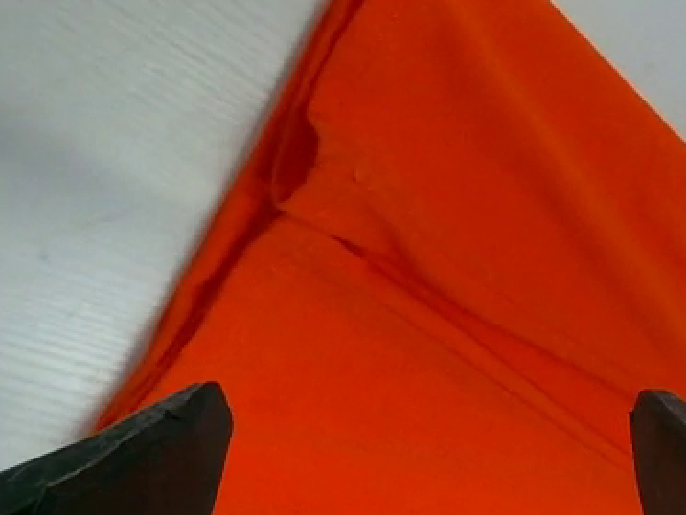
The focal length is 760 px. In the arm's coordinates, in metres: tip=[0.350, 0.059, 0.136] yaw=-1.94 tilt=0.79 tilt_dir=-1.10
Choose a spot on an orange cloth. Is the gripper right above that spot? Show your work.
Orange cloth: pixel (464, 247)
Where the gripper would land: (239, 279)
Offset right in the picture ≈ 0.085 m
Offset up in the picture ≈ 0.001 m
Picture right, in the arm's axes = (cos(yaw), sin(yaw)) = (cos(-1.94), sin(-1.94)) = (-0.361, -0.933)
Picture up, in the arm's axes = (-sin(yaw), cos(yaw)) = (0.933, -0.361)
Move = offset right · picture right + offset up · picture up = 0.085 · (-0.361, -0.933) + 0.001 · (0.933, -0.361) = (-0.030, -0.080) m
Target = tip + move = (0.350, 0.059) + (-0.030, -0.080) = (0.320, -0.021) m
Distance to move = √((-0.030)² + (-0.080)²) = 0.085 m
Lined up (within 0.02 m)? 0.085 ≥ 0.02, so no
